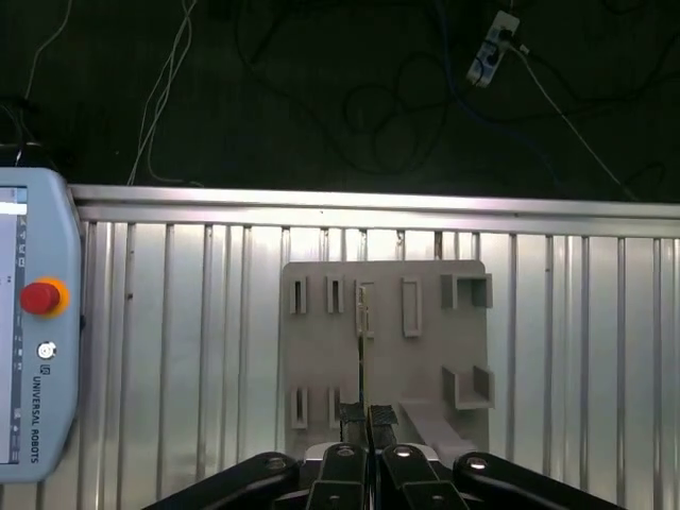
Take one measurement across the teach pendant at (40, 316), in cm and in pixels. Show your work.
Real span ≈ 29.2 cm
Edges: (40, 168), (40, 479)
Span in pixels = 479 - 168 = 311 px
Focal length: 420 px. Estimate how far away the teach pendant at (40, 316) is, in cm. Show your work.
Distance = focal length * real span / span in pixels = 420 * 29.2 / 311 = 39.4 cm
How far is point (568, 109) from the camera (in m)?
1.311
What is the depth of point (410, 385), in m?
0.427
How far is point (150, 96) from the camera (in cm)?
127.4
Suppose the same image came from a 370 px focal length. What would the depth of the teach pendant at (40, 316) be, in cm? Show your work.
Distance = focal length * real span / span in pixels = 370 * 29.2 / 311 = 34.7 cm
